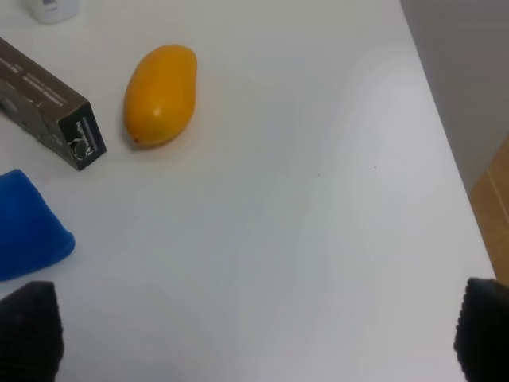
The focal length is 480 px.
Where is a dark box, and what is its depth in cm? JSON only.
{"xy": [48, 111], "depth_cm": 40.6}
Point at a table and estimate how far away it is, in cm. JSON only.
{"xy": [318, 200], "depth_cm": 43.9}
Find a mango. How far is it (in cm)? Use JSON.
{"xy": [160, 95], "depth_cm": 43.9}
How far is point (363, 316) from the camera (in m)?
0.375
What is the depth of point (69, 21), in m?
0.587
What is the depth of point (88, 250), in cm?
40.8
